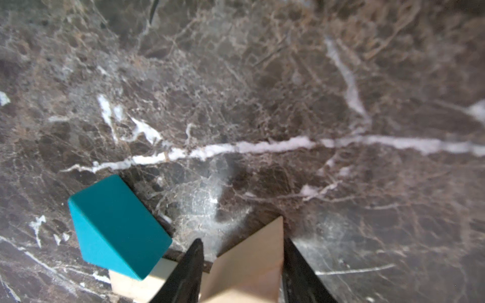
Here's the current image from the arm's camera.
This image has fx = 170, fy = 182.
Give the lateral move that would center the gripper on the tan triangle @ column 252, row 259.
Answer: Right 5 mm
